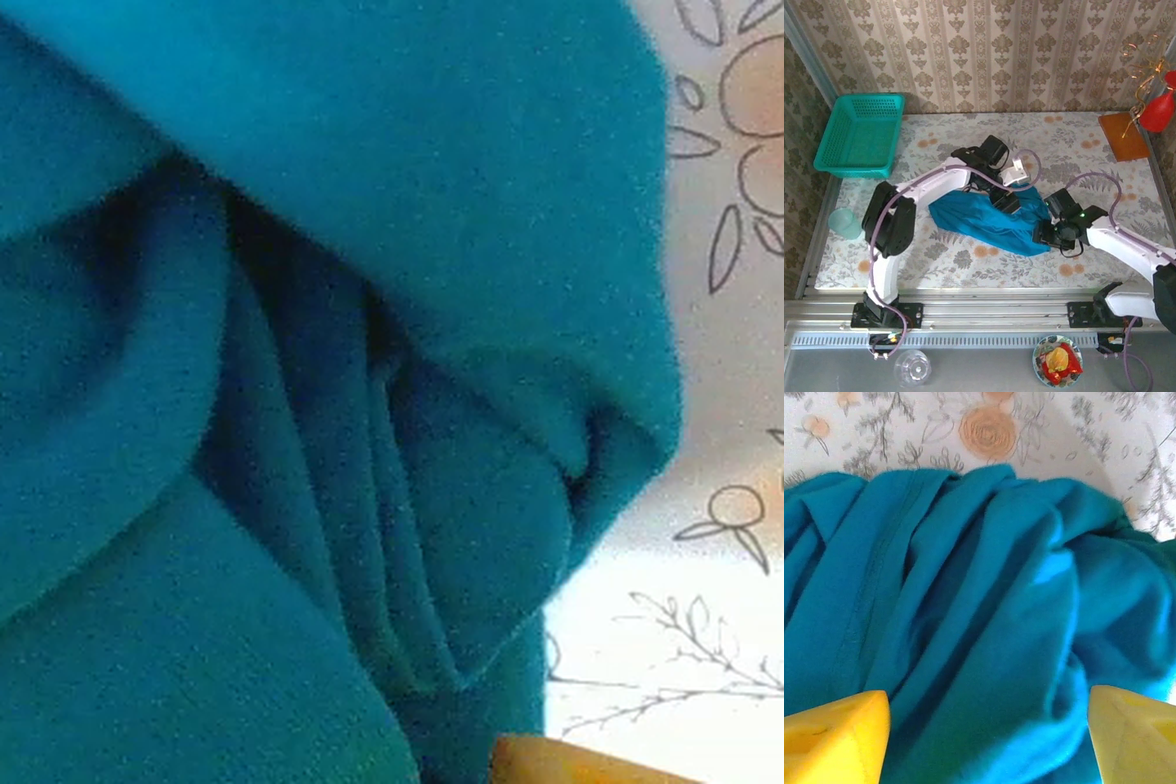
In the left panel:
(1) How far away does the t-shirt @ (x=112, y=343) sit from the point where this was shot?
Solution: From where the picture was taken, the t-shirt @ (x=112, y=343) is about 6.6 centimeters away.
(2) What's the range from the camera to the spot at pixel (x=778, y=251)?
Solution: The distance between the lens and the spot at pixel (x=778, y=251) is 11.1 centimeters.
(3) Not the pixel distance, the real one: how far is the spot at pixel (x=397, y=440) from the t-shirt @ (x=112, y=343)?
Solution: distance from the spot at pixel (x=397, y=440) to the t-shirt @ (x=112, y=343) is roughly 3.0 centimeters
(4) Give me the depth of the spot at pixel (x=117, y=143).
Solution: By my estimate, the spot at pixel (x=117, y=143) is 6.5 centimeters from the camera.
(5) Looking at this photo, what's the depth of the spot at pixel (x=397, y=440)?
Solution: Seen from the camera, the spot at pixel (x=397, y=440) lies at a depth of 8.6 centimeters.
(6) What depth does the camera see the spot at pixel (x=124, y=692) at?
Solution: The depth at the spot at pixel (x=124, y=692) is 6.3 centimeters.
